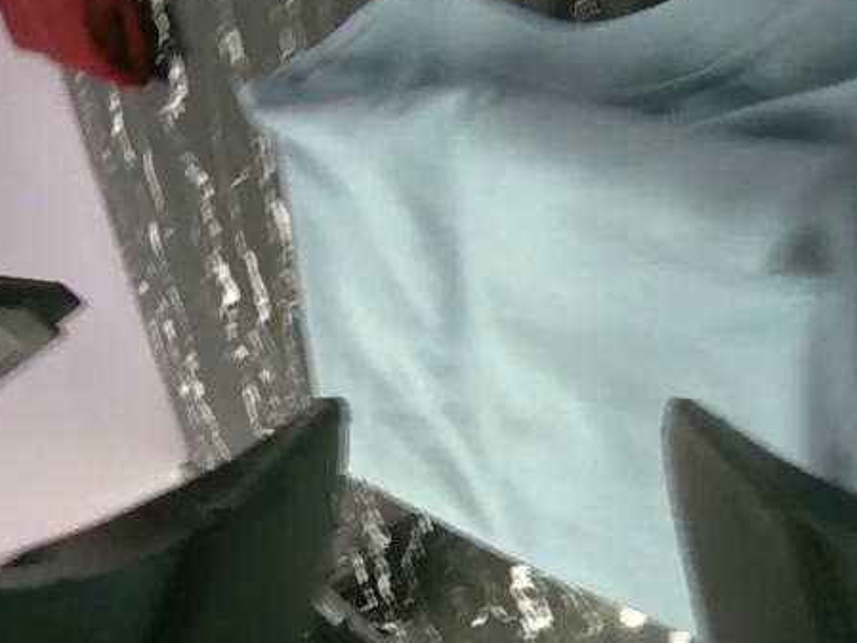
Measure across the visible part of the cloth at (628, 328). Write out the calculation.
True size ≈ 21.6 cm
Endpoints: (599, 24), (657, 618)
Apparent size = sqrt((657 - 599)^2 + (618 - 24)^2) = 597 px
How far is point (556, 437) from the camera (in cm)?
28.1
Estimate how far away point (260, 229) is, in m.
0.479
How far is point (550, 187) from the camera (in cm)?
22.9
